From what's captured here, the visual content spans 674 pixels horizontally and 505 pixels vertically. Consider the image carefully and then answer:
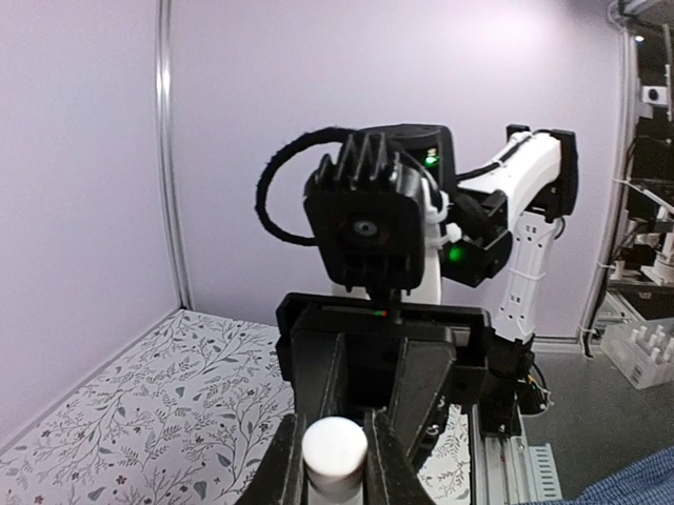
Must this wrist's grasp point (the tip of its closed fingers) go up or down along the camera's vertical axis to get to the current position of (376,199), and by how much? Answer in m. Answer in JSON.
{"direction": "up", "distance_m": 0.065}

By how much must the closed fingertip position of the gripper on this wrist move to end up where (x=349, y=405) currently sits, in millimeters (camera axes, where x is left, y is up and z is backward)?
(-7, -24, -67)

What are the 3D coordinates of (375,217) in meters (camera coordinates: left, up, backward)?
(-0.012, 0.009, -0.102)

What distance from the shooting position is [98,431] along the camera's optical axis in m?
0.456

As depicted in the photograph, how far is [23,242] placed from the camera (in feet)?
1.522

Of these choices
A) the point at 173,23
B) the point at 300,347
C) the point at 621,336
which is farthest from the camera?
the point at 173,23

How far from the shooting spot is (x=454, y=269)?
25.4 cm

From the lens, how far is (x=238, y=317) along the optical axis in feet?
3.006

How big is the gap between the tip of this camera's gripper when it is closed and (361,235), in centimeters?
5.8

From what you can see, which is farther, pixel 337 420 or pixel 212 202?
pixel 212 202

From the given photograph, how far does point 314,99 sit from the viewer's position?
0.693 m

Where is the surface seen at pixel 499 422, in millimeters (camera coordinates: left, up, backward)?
(-265, -279, -486)

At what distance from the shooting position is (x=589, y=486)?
1.127 ft

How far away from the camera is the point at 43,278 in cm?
50.8

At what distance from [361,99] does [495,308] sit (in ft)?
1.713

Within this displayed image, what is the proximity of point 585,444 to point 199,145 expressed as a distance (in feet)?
3.241

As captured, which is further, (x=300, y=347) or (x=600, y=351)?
(x=600, y=351)

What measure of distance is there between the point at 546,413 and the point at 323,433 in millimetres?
614

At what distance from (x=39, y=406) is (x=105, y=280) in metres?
0.307

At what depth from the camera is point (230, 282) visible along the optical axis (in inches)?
34.87

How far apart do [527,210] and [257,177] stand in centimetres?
55.9

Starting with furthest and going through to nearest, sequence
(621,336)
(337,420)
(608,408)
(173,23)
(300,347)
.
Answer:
(173,23) > (621,336) > (608,408) > (300,347) > (337,420)

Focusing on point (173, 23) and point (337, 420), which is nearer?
point (337, 420)

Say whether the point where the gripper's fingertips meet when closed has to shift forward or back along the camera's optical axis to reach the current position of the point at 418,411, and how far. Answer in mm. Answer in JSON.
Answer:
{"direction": "forward", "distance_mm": 22}

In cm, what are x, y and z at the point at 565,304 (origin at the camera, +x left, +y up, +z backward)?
(-51.6, -12.7, -68.1)

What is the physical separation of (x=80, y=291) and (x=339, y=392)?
0.689 m

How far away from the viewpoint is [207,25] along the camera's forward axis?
69.3 cm
